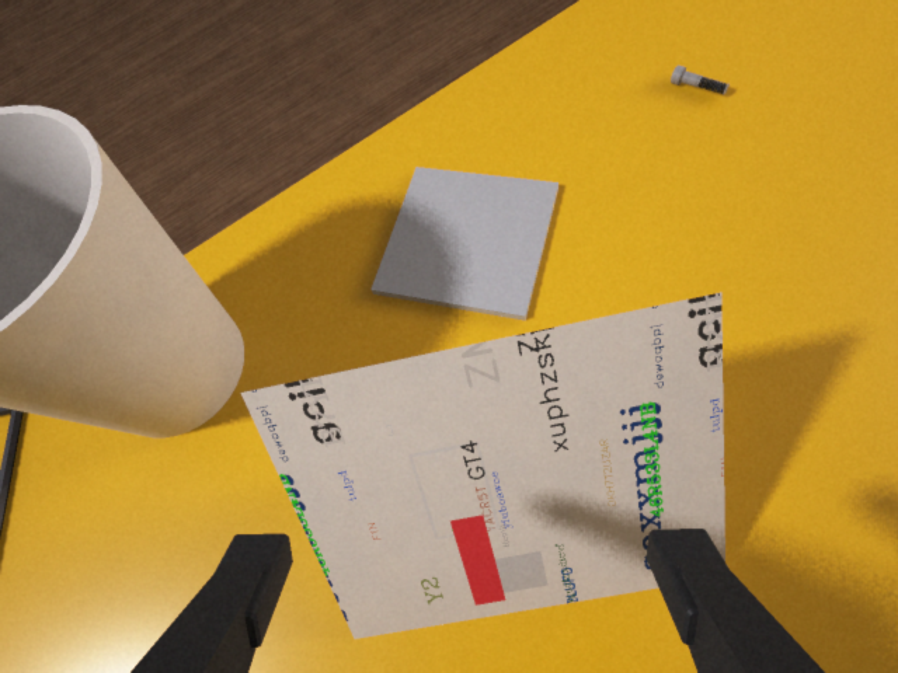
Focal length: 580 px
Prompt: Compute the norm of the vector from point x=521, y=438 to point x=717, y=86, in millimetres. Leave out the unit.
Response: 195

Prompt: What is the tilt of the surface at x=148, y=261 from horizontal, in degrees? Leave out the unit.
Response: 83

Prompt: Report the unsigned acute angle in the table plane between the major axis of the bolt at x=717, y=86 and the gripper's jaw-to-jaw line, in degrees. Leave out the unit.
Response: 34

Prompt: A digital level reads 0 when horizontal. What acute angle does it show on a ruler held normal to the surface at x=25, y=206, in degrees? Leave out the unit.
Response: 7

